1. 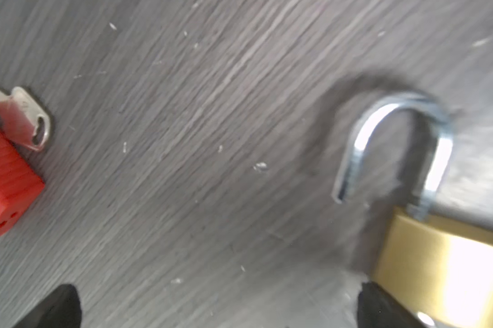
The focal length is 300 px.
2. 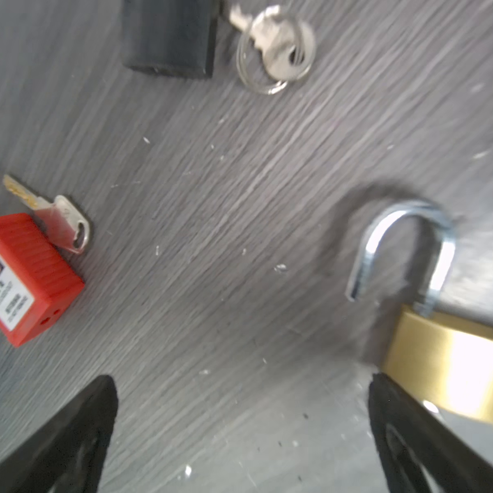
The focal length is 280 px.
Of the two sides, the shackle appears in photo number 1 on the right.
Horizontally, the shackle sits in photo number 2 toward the right.
